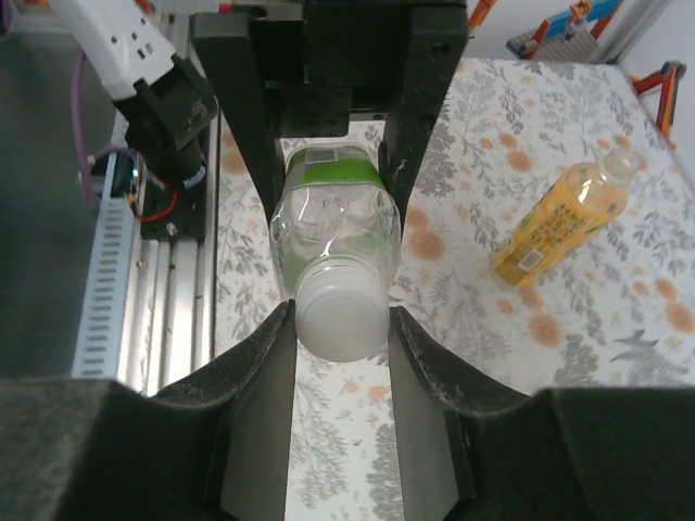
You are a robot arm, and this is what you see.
[request] How far into the scene is the white plastic screw cap near (341, 315), counting from the camera?
Options: 140mm | 458mm | 253mm
[reply] 140mm
[request] From this vantage point, how far off is the spot at (346, 164)?
Options: 90mm | 60mm | 207mm | 137mm
[reply] 207mm
[request] Checking: how far is the spot at (547, 297) from my camera right now?
Options: 774mm | 360mm | 528mm
[reply] 528mm
[request] Quick one: depth of the spot at (51, 342)?
Options: 256mm | 156mm | 421mm | 95mm
[reply] 421mm
[request] ok so the spot at (239, 169) and the spot at (63, 330), which one is further away from the camera in this shot
Options: the spot at (239, 169) | the spot at (63, 330)
[reply] the spot at (239, 169)
[request] What depth would a depth sensor at the camera report for the spot at (611, 206)?
Options: 225mm | 1030mm | 374mm | 621mm
[reply] 374mm
